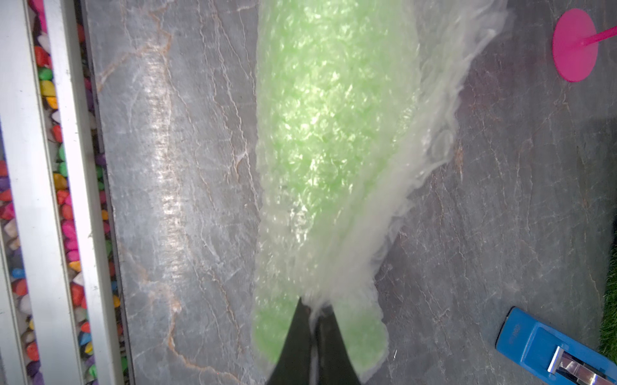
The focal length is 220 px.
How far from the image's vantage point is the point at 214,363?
0.571 ft

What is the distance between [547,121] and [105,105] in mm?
423

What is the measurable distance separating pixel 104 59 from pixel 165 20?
0.153ft

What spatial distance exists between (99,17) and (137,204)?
0.383 feet

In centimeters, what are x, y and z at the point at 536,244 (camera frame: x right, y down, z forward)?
(27.0, 6.4, 25.7)

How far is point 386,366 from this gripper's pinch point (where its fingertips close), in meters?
0.183

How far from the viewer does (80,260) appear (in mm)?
150

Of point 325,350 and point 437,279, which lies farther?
point 437,279

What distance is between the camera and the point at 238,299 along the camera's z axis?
175 millimetres

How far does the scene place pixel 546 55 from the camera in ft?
0.788

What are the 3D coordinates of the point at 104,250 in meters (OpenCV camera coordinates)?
(-0.144, 0.041, 0.151)

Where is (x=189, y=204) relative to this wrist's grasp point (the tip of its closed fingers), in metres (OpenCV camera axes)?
(-0.091, -0.039, 0.066)

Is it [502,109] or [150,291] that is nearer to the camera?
[150,291]

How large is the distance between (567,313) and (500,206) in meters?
0.187

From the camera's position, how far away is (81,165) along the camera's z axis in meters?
0.145

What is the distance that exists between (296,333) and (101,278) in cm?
16.5

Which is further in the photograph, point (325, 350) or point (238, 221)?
point (238, 221)

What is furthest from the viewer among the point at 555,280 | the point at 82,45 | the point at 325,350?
the point at 555,280

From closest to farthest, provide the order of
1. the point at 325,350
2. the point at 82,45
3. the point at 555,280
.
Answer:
the point at 325,350 → the point at 82,45 → the point at 555,280

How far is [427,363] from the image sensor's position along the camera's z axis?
228 millimetres

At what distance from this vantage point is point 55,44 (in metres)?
0.138

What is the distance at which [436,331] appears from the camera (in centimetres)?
22.8

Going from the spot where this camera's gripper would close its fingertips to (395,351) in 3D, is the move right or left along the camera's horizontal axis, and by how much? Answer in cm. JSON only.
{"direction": "right", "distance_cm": 8.5}

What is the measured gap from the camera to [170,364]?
6.55 inches

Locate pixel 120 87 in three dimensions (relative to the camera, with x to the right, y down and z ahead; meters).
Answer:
(-0.129, -0.063, 0.146)

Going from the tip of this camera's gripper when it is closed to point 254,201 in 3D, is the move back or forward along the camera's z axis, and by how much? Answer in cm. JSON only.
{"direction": "forward", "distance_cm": 7.7}
